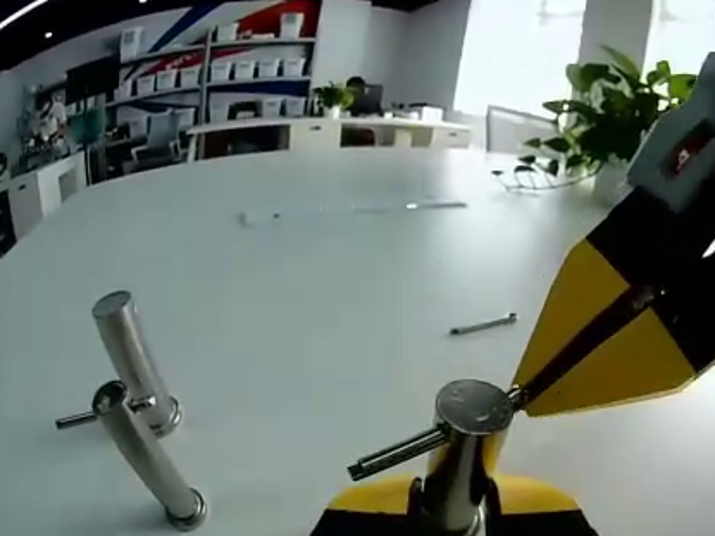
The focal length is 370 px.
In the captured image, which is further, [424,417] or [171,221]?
[171,221]

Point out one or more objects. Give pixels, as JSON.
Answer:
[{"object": "cotter pin", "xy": [395, 452]}]

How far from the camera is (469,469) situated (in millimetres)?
79

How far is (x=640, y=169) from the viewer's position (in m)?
0.078

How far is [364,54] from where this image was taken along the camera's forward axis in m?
4.775

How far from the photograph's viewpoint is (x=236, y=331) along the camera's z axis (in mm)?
216

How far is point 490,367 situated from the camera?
0.185 meters

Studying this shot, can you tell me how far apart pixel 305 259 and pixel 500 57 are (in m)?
3.984

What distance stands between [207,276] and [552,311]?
262 millimetres

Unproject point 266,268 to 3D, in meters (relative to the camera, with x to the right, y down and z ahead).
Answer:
(-0.075, -0.001, 0.294)

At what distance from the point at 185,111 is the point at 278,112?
127.5cm

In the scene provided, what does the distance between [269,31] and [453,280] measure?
5.442 m

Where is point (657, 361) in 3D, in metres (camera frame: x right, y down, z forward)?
(0.067, 0.020, 0.060)

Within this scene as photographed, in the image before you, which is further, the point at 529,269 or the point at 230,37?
the point at 230,37

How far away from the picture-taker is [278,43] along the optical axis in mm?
4319

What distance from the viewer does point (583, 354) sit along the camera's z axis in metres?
0.083

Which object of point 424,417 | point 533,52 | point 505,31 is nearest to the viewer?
point 424,417

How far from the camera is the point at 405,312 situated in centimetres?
23.5
